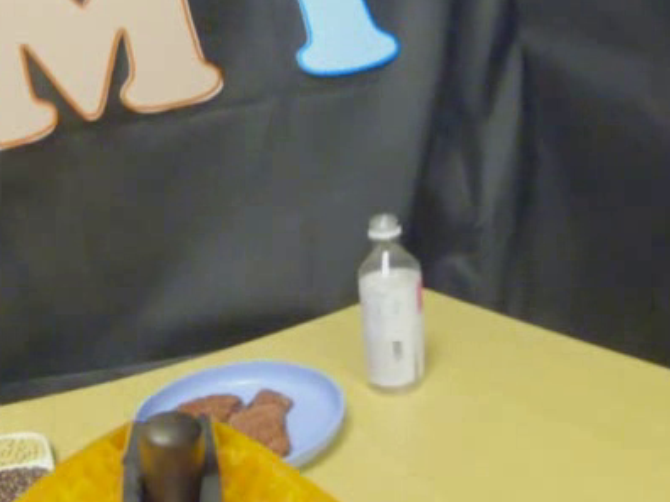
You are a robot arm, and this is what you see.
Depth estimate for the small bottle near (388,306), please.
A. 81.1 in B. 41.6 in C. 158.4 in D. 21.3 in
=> D
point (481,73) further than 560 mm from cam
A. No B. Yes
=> B
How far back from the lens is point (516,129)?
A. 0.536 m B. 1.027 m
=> B
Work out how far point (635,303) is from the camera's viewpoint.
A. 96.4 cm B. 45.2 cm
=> A
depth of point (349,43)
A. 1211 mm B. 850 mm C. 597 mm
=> B
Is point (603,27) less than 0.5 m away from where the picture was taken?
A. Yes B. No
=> B
